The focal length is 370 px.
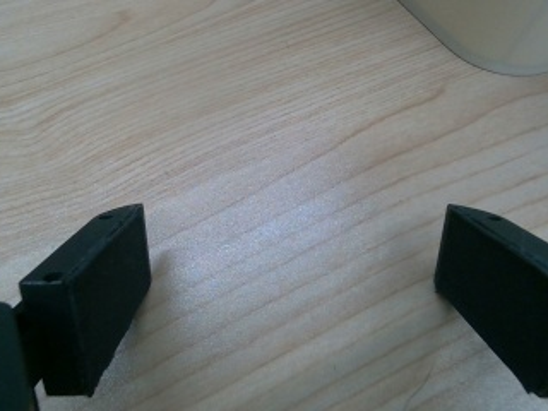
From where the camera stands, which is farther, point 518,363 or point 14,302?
point 14,302

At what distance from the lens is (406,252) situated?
0.15 meters

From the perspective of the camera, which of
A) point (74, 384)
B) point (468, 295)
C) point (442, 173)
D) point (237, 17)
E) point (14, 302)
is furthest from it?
point (237, 17)

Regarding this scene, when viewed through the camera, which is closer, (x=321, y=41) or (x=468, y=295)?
(x=468, y=295)

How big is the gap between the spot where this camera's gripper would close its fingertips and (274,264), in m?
0.03

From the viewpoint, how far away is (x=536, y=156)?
0.17 metres

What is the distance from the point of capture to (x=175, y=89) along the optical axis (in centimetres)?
17.7

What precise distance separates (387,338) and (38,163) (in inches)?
6.25

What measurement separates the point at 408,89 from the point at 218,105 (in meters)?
0.09

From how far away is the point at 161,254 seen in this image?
5.57 inches

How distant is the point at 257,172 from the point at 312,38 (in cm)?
8.7

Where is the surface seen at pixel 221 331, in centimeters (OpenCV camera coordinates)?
(-1.9, 4.4, 13.0)

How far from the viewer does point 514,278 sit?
0.08 meters

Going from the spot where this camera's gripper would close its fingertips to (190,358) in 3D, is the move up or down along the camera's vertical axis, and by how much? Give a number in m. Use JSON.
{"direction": "down", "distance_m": 0.046}

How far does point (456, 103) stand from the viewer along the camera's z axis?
18.0cm

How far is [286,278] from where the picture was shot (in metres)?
0.14

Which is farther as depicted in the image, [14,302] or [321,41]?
[321,41]

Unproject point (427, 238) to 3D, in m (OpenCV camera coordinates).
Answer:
(0.060, 0.013, 0.149)

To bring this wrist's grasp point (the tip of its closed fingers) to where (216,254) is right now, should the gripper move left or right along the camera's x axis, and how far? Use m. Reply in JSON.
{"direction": "left", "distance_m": 0.027}

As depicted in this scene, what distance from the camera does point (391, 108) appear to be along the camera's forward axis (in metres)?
0.18

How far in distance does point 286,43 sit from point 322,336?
5.71 inches

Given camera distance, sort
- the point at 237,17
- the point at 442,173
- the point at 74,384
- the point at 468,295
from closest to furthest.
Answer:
the point at 74,384 → the point at 468,295 → the point at 442,173 → the point at 237,17

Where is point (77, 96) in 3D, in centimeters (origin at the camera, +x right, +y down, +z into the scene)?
(-9.5, -5.3, 17.3)

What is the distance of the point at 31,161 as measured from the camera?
0.513ft

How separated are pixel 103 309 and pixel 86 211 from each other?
3.37 inches

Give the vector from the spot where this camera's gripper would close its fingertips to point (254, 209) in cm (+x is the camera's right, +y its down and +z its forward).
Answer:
(-1.3, -0.5, 3.8)

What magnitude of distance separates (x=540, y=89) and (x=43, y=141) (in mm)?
236
